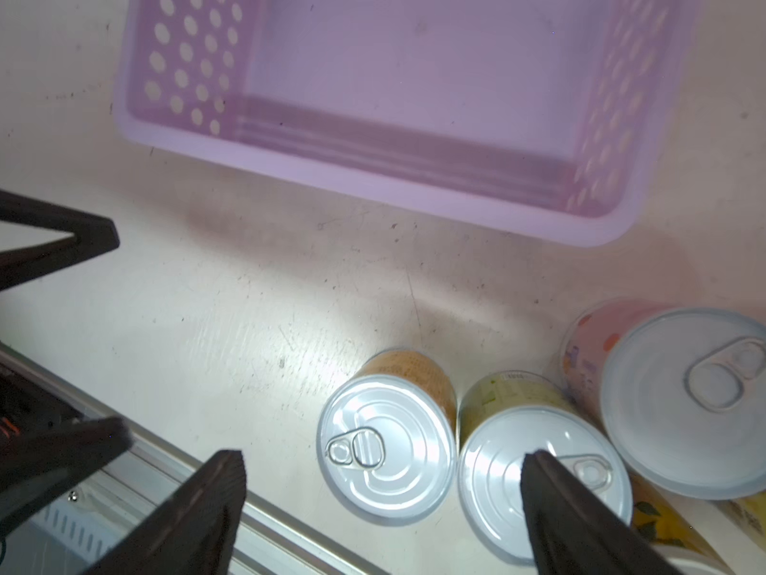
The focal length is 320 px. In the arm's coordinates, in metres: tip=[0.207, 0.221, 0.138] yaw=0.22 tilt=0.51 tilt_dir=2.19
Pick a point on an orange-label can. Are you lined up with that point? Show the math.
Orange-label can: pixel (388, 398)
Going straight down, the gripper lands at: (423, 393)
Error right in the picture ≈ -0.018 m
Error up in the picture ≈ -0.003 m
Picture right, in the arm's axes = (cos(yaw), sin(yaw)) = (cos(0.22), sin(0.22)) = (0.976, 0.218)
Picture up, in the arm's axes = (-sin(yaw), cos(yaw)) = (-0.218, 0.976)
Move = error right · picture right + error up · picture up = -0.018 · (0.976, 0.218) + (-0.003) · (-0.218, 0.976) = (-0.017, -0.007) m
Target = tip + move = (0.207, 0.221) + (-0.017, -0.007) = (0.190, 0.214) m
Length of the move = √((-0.017)² + (-0.007)²) = 0.018 m
Lined up (within 0.02 m)? 0.018 < 0.02, so yes
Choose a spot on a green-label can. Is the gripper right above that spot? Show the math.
Green-label can: pixel (491, 458)
Going straight down, the gripper lands at: (423, 393)
Error right in the picture ≈ 0.034 m
Error up in the picture ≈ -0.028 m
Picture right, in the arm's axes = (cos(yaw), sin(yaw)) = (cos(0.22), sin(0.22)) = (0.976, 0.218)
Picture up, in the arm's axes = (-sin(yaw), cos(yaw)) = (-0.218, 0.976)
Move = error right · picture right + error up · picture up = 0.034 · (0.976, 0.218) + (-0.028) · (-0.218, 0.976) = (0.039, -0.020) m
Target = tip + move = (0.207, 0.221) + (0.039, -0.020) = (0.246, 0.201) m
Length of the move = √(0.039² + (-0.020)²) = 0.044 m
Lined up (within 0.02 m)? 0.044 ≥ 0.02, so no
